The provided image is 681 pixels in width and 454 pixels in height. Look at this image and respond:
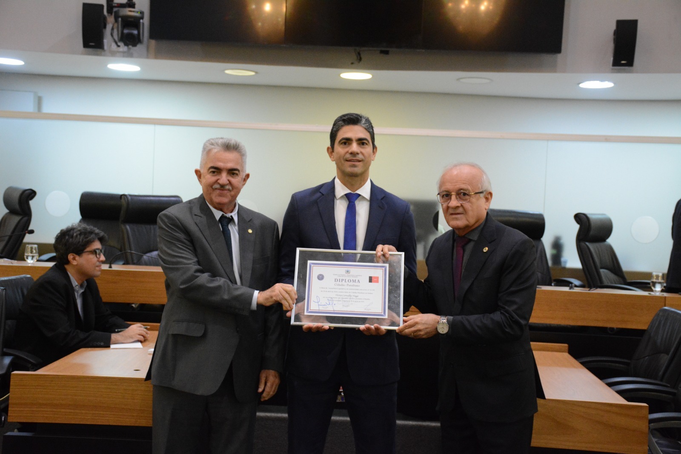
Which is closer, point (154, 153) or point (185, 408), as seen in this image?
point (185, 408)

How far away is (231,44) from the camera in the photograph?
540 centimetres

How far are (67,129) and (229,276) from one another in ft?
14.4

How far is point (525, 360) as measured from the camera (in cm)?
200

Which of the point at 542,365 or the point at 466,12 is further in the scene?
the point at 466,12

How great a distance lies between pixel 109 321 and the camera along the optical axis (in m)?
3.13

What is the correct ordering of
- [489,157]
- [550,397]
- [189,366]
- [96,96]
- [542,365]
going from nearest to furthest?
1. [189,366]
2. [550,397]
3. [542,365]
4. [489,157]
5. [96,96]

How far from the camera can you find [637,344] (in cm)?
348

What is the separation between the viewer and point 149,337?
303 cm

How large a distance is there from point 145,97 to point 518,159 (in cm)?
426

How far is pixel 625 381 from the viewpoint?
2.75 m

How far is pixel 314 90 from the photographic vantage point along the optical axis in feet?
22.6

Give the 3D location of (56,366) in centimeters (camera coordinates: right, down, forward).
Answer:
(-118, 58, 248)

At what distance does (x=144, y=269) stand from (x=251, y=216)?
1.63 metres

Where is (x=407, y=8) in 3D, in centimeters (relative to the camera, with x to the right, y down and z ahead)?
(59, -193, 529)

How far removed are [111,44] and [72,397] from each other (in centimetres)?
405

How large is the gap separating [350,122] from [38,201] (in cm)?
471

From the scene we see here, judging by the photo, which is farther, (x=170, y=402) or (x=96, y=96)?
(x=96, y=96)

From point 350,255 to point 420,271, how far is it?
295 cm

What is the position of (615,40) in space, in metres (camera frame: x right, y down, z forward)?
(2.37, -1.60, 5.14)

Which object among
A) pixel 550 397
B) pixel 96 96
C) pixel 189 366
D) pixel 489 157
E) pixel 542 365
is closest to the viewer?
pixel 189 366

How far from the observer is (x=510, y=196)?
17.7 feet

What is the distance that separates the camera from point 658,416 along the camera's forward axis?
2408mm
